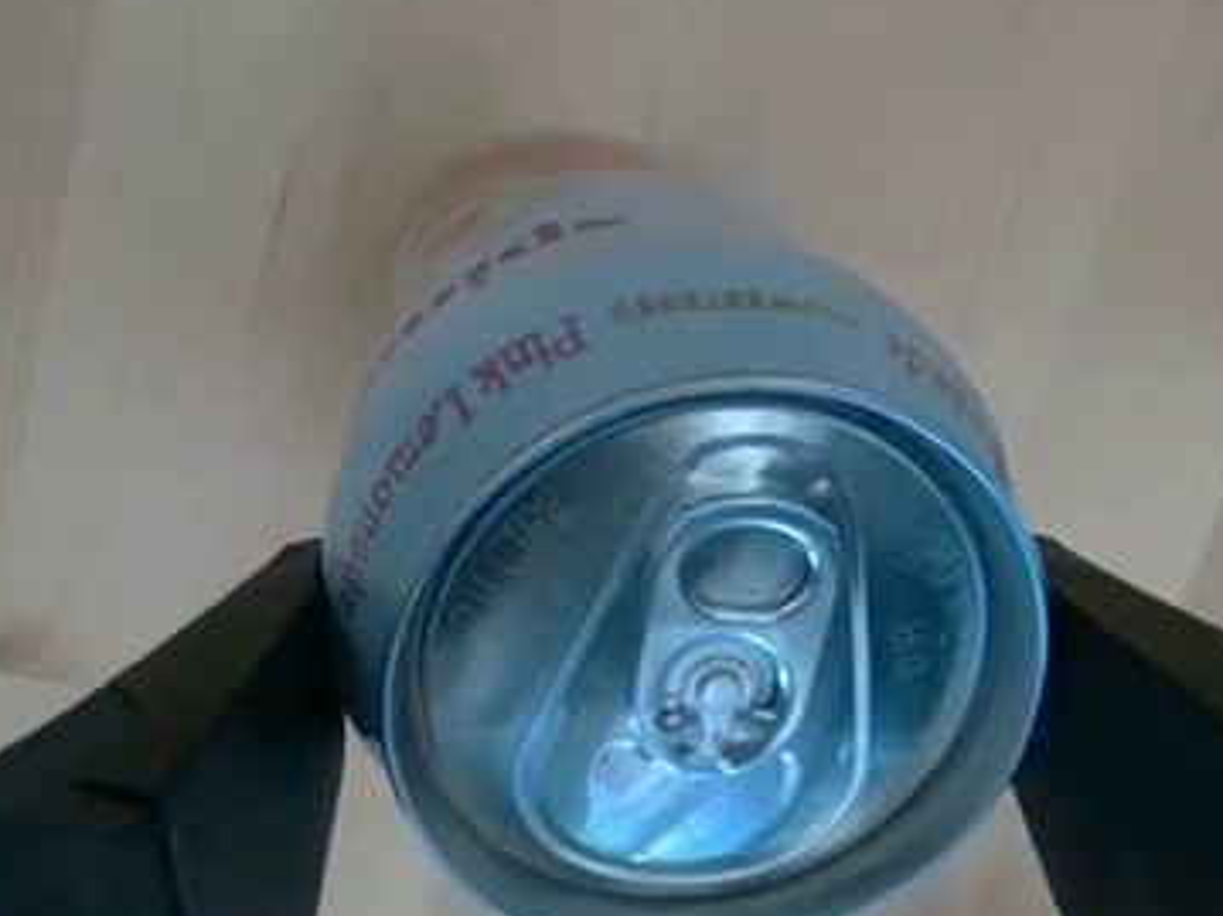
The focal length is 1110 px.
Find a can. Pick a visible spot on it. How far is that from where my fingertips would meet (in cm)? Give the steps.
Where the fingertips would meet: at (658, 618), depth ≈ 10.9 cm
Can: at (683, 570), depth ≈ 8.6 cm
Forward = object depth - fingertip depth = 8.6 - 10.9 = -2.3 cm
Right of the fingertips ≈ 0.0 cm
Down from the fingertips ≈ -0.8 cm
Distance = √(forward² + right² + down²) = √((-2.3)² + 0.0² + (-0.8)²) = 2.4 cm
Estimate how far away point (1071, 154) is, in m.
0.20
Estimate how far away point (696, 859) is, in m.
0.09
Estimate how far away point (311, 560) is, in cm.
10.0
